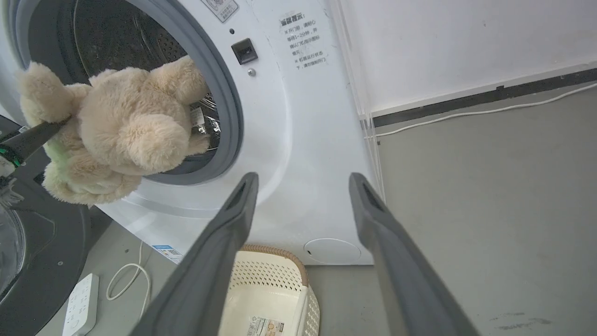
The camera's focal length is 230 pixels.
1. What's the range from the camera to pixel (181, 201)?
46.4 centimeters.
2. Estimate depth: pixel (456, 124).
70.8 centimeters.
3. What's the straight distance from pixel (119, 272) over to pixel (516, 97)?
145.8 centimeters.
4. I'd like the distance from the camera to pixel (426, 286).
6.0 centimeters.
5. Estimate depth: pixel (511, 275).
39.1 centimeters.
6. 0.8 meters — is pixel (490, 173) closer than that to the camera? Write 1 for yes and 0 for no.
1
